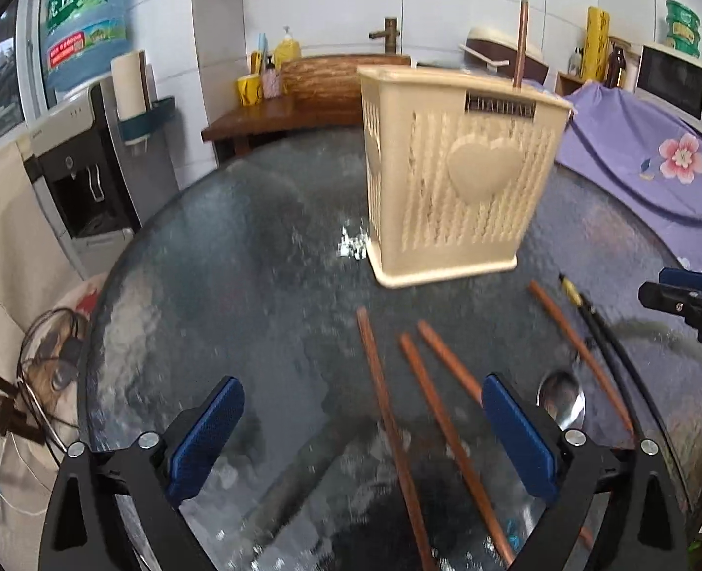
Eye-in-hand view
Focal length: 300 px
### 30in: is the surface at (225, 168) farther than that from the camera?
No

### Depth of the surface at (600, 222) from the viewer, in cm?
Roughly 31.6cm

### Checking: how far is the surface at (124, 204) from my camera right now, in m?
Roughly 0.611m

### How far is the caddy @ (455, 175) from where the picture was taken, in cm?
Roughly 17.2cm

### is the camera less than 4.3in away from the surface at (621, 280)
No

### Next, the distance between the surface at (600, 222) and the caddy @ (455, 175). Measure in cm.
Roughly 32.4cm

